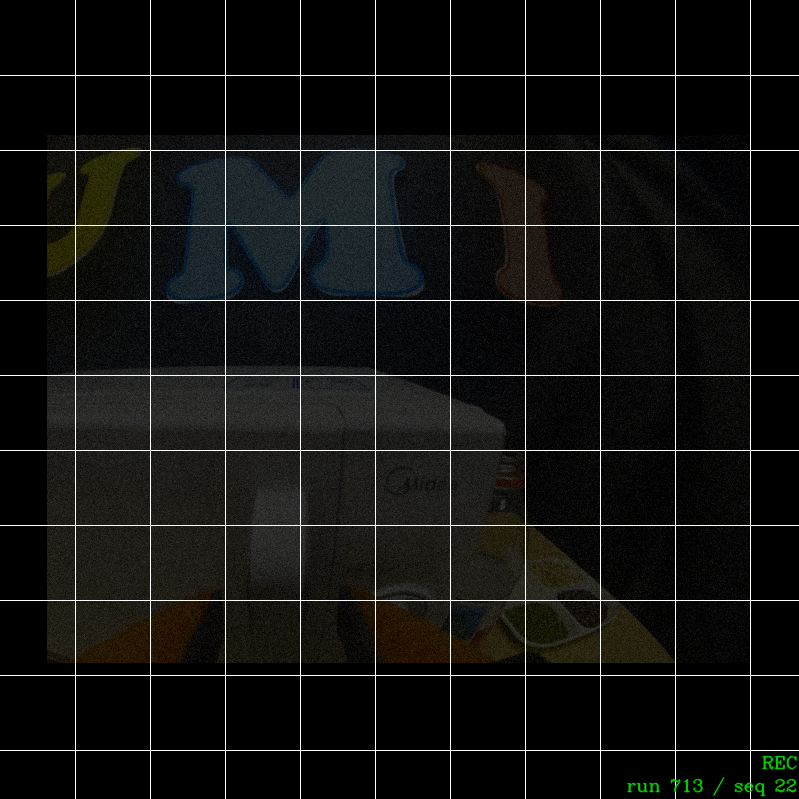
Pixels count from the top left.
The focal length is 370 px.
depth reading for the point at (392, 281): 47.7 centimeters.
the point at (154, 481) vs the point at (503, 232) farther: The point at (503, 232).
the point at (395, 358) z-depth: 49.4 centimeters.
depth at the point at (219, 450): 11.7 centimeters.
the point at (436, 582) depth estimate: 16.1 centimeters.
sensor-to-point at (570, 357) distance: 55.1 centimeters.
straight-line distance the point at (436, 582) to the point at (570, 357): 50.5 centimeters.
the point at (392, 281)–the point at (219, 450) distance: 41.8 centimeters.
